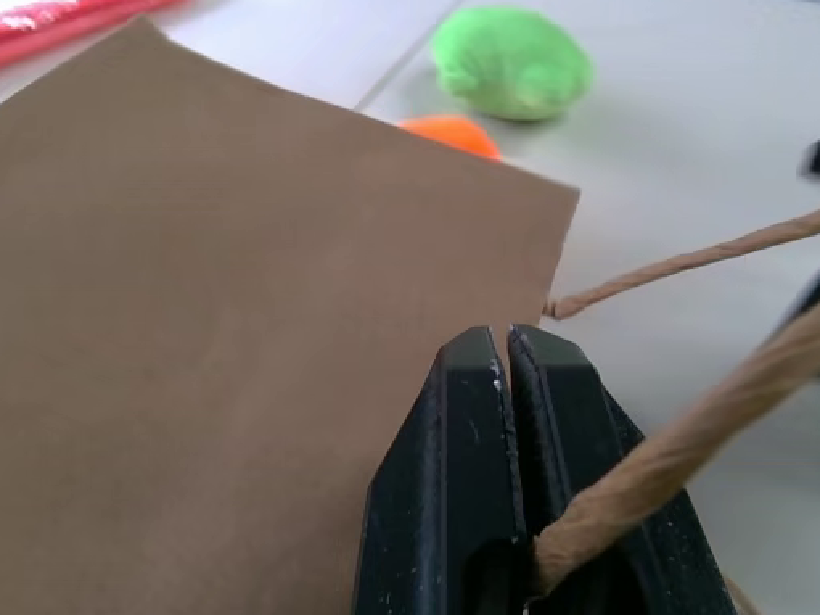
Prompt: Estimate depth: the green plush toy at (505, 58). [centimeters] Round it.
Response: 34 centimeters.

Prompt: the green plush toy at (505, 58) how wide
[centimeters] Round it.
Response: 9 centimeters.

